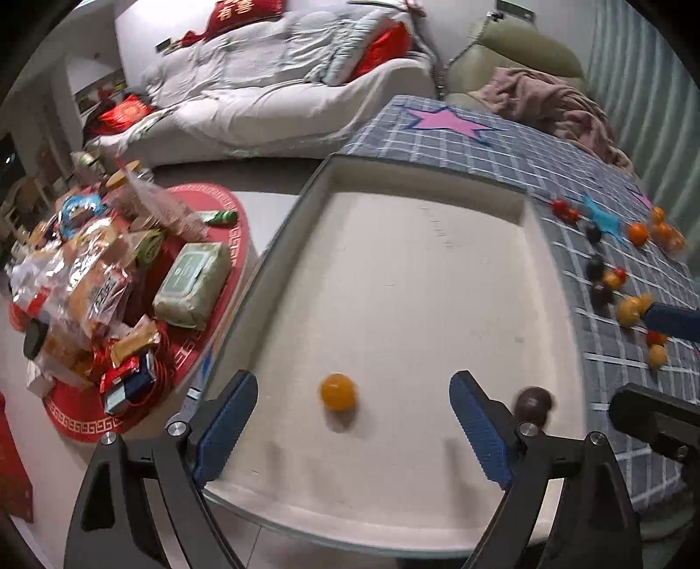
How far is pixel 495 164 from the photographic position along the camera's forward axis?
316 mm

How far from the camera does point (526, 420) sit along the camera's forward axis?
11.4 centimetres

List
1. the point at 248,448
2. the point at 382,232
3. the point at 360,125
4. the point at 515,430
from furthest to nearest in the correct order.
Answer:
the point at 360,125, the point at 382,232, the point at 248,448, the point at 515,430

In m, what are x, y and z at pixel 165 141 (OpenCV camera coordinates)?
(-1.132, -0.955, 1.125)

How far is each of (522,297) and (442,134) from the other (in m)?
0.333

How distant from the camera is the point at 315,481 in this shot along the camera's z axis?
0.381ft

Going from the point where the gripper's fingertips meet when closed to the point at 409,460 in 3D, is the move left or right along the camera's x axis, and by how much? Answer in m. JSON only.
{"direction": "right", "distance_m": 0.030}

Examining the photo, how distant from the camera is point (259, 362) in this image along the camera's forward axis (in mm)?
154

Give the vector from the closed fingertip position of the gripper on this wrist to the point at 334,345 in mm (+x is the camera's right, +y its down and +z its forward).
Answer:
(-11, -7, 31)

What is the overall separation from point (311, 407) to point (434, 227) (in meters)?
0.176

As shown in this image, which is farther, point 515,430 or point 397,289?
point 397,289

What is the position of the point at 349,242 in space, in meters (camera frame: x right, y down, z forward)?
(-0.003, -0.045, 0.213)

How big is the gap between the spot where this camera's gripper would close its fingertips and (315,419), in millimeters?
37

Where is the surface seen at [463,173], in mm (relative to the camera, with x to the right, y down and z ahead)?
(109, -125, 230)

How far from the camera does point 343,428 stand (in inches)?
5.22

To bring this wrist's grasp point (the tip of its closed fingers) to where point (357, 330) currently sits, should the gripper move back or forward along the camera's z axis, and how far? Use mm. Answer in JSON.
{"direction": "forward", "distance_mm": 37}

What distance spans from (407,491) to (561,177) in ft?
1.612

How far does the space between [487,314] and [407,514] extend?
0.138 m

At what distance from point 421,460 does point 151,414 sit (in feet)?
1.238

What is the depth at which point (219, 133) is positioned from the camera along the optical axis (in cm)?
103.5

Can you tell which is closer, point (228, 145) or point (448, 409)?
point (448, 409)

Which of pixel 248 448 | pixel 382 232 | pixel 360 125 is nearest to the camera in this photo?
pixel 248 448

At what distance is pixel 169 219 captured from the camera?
0.460 meters

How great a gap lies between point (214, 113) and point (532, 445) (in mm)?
1529

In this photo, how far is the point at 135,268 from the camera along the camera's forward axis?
13.54 inches

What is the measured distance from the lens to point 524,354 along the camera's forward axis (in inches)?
6.07

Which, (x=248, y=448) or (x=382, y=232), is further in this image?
(x=382, y=232)
